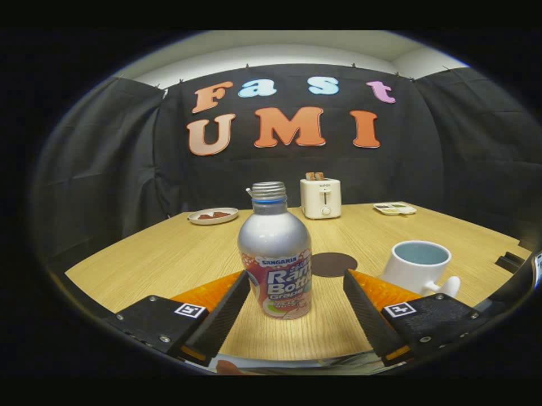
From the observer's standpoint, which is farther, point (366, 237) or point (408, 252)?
point (366, 237)

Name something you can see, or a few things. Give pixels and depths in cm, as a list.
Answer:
- dark round coaster [333,263]: 28.2 cm
- white cup [416,268]: 11.2 cm
- flat tray [394,208]: 56.6 cm
- bottle [276,253]: 13.6 cm
- wooden table [162,253]: 37.5 cm
- white toaster [321,197]: 58.5 cm

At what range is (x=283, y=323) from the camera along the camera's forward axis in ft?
0.522

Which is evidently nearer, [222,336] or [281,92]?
[222,336]

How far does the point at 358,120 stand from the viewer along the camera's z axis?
75.8 cm

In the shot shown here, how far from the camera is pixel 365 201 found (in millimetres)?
825

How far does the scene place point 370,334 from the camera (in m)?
0.065

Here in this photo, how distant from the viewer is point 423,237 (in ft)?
1.017

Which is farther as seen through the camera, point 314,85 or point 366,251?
point 314,85

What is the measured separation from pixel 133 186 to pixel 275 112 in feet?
2.920

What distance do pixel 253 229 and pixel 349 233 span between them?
343 mm

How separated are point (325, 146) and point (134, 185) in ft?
3.437

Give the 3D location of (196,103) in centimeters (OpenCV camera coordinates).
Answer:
(-44.6, -65.3, 85.1)

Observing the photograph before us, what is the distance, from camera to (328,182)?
1.896 ft

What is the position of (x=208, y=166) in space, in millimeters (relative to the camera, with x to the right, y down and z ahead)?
(-325, -216, 905)

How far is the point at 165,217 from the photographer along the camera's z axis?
982mm

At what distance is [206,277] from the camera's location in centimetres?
27.1

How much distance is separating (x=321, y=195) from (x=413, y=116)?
84.7 cm
